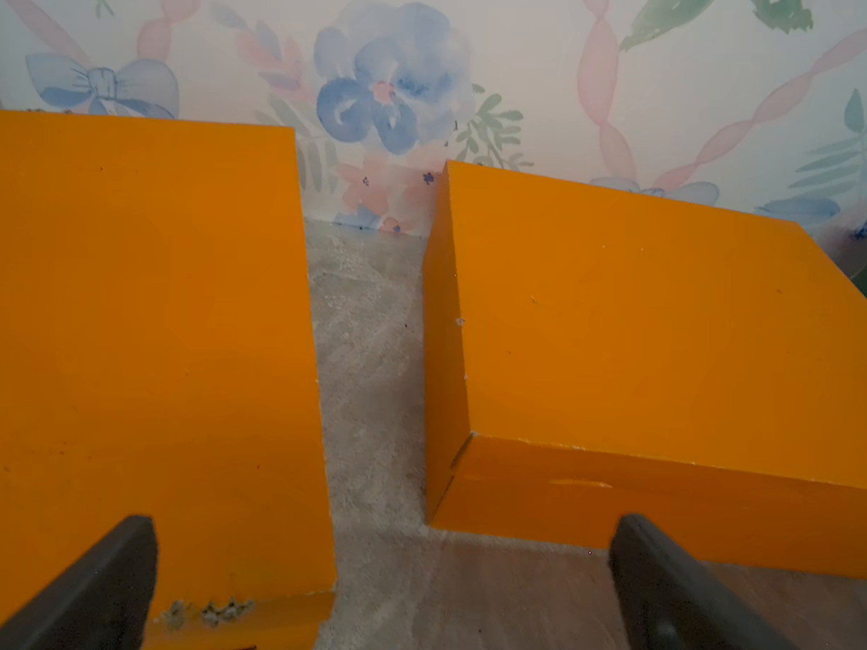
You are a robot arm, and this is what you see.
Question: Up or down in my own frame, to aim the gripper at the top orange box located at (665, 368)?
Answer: Down.

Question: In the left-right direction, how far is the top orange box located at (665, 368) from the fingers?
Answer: Right: 0.168 meters.

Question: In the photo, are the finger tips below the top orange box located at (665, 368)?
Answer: Yes.

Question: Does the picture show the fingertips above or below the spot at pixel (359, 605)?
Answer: Above.

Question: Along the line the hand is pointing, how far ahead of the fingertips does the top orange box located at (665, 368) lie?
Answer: About 0.169 meters.

